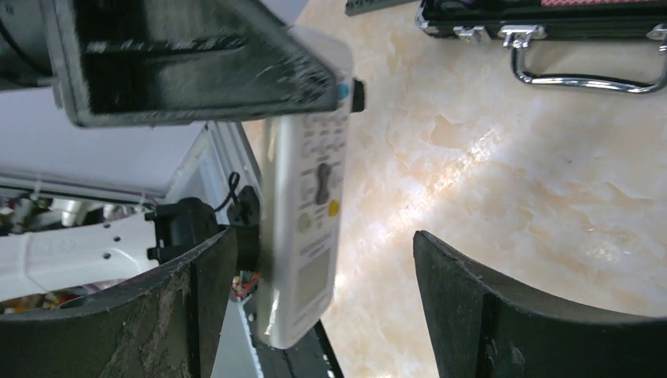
**Question:** Between the surface at <138, 170> and the surface at <510, 72>, which is nearer the lens?
**Answer:** The surface at <510, 72>.

**Question:** From the surface at <510, 72>, how far is the surface at <340, 264>? (in metres)
**Answer:** 0.258m.

**Question:** Is the surface at <20, 21> less than 0.2m out from the lens? Answer yes or no.
**Answer:** Yes.

